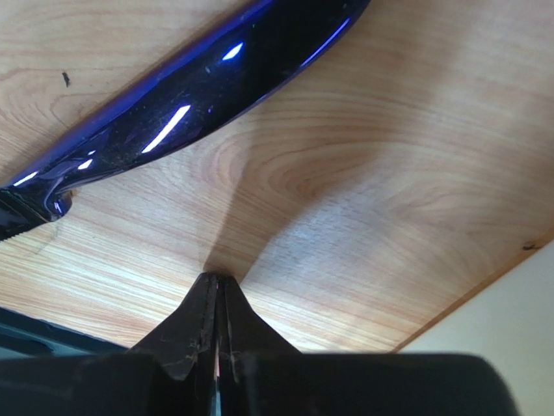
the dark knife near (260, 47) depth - 75 mm
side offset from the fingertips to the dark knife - Right 8 mm
